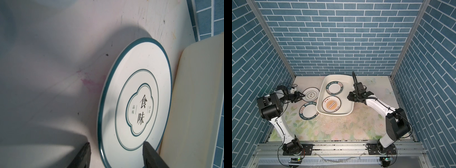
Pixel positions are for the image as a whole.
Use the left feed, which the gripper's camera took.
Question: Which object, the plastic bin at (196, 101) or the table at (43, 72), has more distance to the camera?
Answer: The more distant is the plastic bin.

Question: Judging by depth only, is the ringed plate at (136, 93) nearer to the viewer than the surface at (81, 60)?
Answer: No.

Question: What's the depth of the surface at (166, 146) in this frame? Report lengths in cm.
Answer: 21.6 cm from the camera.

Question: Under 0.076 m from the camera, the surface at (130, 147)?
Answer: No.

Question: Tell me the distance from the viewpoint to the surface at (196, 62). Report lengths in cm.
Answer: 21.9 cm, roughly.

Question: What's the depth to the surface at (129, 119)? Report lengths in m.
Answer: Estimated at 0.129 m.

